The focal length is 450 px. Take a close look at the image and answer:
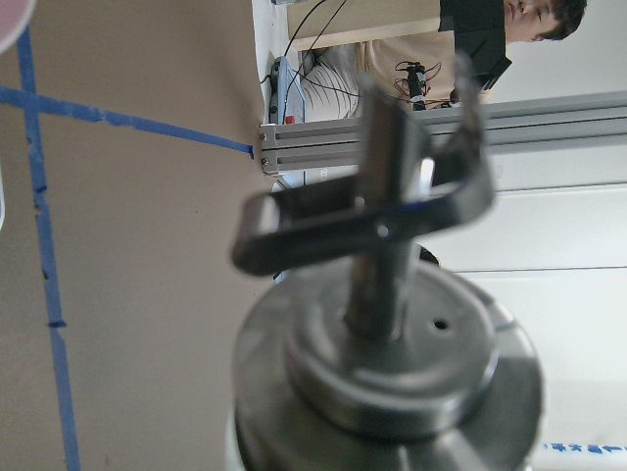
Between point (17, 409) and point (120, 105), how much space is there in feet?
0.692

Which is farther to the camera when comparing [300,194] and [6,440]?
[6,440]

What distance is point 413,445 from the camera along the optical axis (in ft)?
0.402

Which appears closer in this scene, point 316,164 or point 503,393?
point 503,393

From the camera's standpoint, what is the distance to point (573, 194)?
92.30 inches

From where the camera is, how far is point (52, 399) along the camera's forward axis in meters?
0.259

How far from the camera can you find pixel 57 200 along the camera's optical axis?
27.0 centimetres

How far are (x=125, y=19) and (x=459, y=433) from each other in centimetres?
36.0

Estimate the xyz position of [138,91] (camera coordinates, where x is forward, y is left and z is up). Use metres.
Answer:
(0.357, 0.139, 0.112)

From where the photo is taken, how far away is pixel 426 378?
0.129m

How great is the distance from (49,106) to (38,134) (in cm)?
2.0

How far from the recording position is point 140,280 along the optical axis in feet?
1.139

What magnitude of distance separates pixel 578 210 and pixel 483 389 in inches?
102.03

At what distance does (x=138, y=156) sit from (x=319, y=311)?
0.859 ft

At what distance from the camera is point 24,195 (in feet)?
0.813

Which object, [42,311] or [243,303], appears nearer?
[42,311]

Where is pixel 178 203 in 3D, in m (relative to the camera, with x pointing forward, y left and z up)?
(0.409, 0.123, 0.027)

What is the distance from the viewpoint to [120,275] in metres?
0.324

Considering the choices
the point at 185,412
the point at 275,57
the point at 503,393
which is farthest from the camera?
the point at 275,57

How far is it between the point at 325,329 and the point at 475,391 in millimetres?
46

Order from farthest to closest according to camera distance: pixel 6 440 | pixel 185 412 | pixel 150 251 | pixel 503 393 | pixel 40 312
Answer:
pixel 185 412, pixel 150 251, pixel 40 312, pixel 6 440, pixel 503 393

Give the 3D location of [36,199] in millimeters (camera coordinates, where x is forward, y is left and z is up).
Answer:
(255, 157, 19)

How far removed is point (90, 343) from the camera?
0.291 meters
